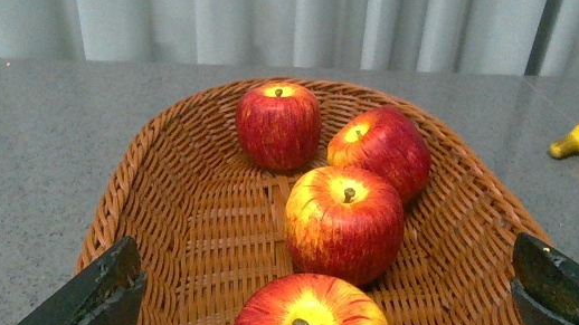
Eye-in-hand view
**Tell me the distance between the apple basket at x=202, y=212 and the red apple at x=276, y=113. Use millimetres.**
Approximately 93 millimetres.

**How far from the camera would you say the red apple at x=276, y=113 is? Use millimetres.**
Approximately 340 millimetres.

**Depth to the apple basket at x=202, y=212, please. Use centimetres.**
Approximately 34 centimetres.

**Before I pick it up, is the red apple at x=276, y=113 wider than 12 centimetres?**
Nope.

